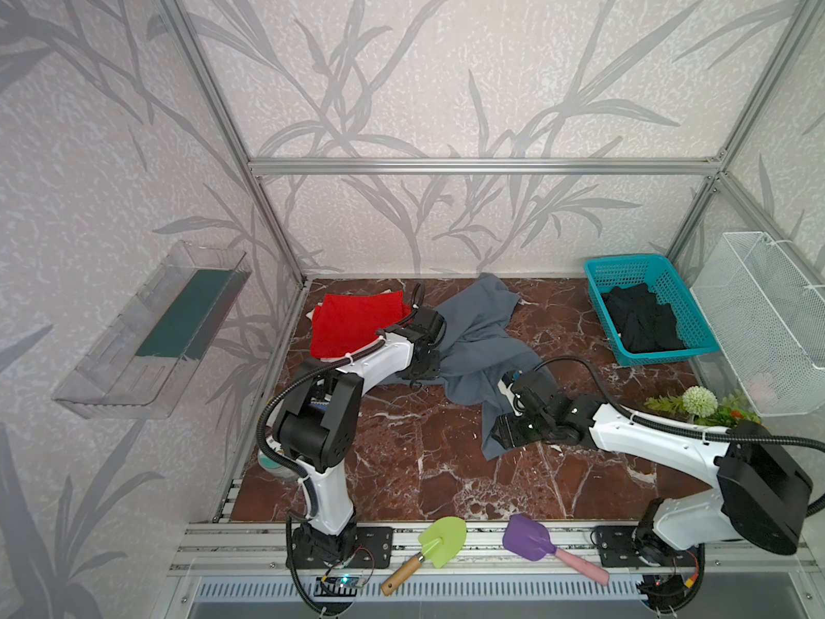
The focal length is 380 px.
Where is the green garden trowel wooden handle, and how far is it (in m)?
(441, 540), 0.749 m
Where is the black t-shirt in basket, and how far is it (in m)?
(642, 324), 1.051 m
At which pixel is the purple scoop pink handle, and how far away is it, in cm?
(526, 537), 75.0 cm
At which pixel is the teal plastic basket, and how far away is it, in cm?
(648, 313), 110.8 cm
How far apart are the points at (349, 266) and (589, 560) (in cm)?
103.2
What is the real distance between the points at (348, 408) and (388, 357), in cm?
13.7
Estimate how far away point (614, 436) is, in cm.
56.0
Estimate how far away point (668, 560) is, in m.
0.732
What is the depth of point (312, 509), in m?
0.609
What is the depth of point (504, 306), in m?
1.142
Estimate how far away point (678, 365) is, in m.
1.034
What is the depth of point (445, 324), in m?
0.839
